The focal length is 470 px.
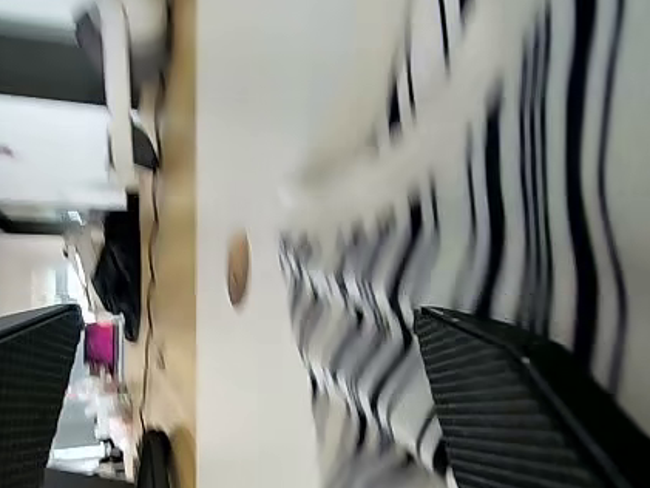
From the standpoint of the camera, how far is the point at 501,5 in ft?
0.40

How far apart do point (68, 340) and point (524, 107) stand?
0.358 ft

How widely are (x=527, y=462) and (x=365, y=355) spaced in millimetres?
85

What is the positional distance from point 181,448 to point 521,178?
1.450 feet

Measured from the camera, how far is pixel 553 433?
63 mm

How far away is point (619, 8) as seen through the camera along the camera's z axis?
3.98 inches

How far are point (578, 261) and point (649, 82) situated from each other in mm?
34

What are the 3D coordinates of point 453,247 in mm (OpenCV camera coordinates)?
(32, 1, 127)

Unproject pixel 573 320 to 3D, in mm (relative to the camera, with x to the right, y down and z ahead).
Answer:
(51, 16, 103)

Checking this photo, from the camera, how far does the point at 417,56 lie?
143 millimetres

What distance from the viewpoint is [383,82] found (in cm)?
15.6

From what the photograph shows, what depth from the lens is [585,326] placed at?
0.10 metres

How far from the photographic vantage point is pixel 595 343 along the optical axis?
10.0 cm

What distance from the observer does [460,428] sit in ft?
0.28

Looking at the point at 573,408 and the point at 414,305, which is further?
the point at 414,305

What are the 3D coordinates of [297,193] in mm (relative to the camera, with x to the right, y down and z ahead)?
(-12, -21, 199)

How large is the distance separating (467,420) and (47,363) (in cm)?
7.4

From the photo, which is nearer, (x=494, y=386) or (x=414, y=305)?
(x=494, y=386)

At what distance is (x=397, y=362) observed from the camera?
0.452 ft
